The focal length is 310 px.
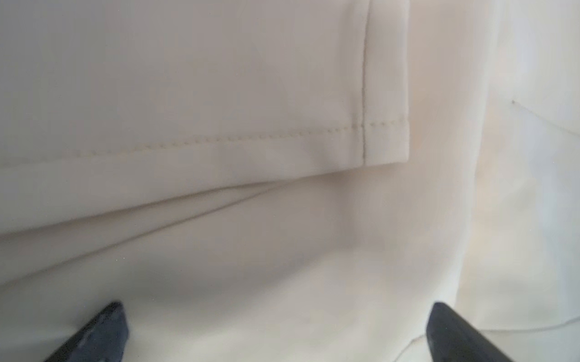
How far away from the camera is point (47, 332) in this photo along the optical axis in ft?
0.30

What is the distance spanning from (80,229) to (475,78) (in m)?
0.15

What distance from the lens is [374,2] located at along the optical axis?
99 mm

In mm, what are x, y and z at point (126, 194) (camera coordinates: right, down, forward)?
(-51, 4, 93)

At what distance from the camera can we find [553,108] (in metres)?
0.15

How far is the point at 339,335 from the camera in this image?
13.4 centimetres

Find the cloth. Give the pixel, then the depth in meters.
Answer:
(175, 52), 0.090 meters

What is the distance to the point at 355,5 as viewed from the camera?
98 mm

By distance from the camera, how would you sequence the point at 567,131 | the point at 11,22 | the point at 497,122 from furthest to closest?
1. the point at 567,131
2. the point at 497,122
3. the point at 11,22

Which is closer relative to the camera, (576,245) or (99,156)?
(99,156)

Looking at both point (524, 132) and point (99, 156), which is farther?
point (524, 132)

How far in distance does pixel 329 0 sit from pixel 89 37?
7.4 cm

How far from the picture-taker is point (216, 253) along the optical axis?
107 mm

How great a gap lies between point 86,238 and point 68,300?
0.74 inches

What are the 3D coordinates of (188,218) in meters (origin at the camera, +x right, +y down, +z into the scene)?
(-0.034, 0.011, 0.103)

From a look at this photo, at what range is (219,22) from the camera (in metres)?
0.09

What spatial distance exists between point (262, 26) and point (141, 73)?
0.132 ft

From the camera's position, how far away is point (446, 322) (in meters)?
0.09
